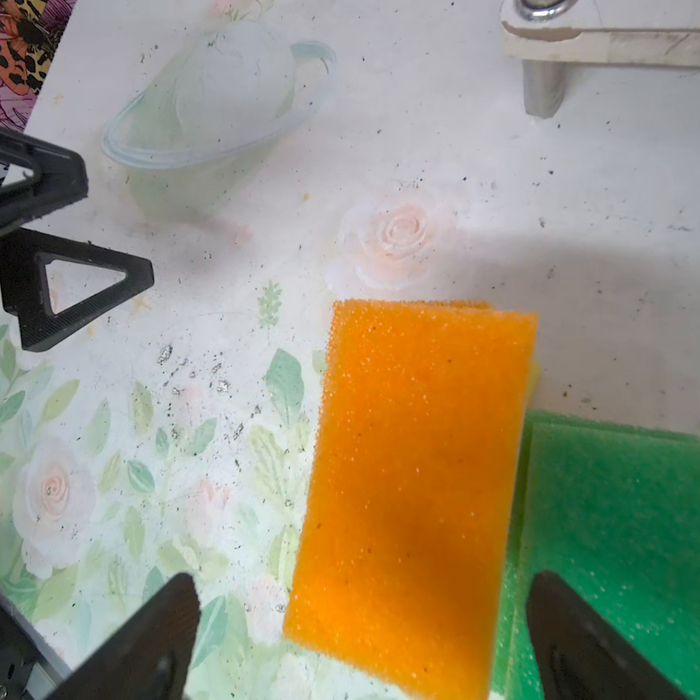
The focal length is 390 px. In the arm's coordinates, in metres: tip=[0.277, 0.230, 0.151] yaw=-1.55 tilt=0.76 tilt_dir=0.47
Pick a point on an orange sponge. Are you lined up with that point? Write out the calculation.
Orange sponge: at (402, 541)
Where the gripper would land, going straight down: (406, 558)
Error right in the picture ~ -0.001 m
Error up in the picture ~ 0.005 m
Picture right, in the arm's axes = (cos(yaw), sin(yaw)) = (cos(-1.55), sin(-1.55)) = (0.021, -1.000)
Picture up, in the arm's axes = (-sin(yaw), cos(yaw)) = (1.000, 0.021)
Move = error right * picture right + error up * picture up = -0.001 * (0.021, -1.000) + 0.005 * (1.000, 0.021) = (0.005, 0.001) m
Target = tip + move = (0.277, 0.230) + (0.005, 0.001) = (0.282, 0.231) m
Length of the move = sqrt(0.005**2 + 0.001**2) = 0.005 m
Lined up (within 0.02 m)? 0.005 < 0.02, so yes
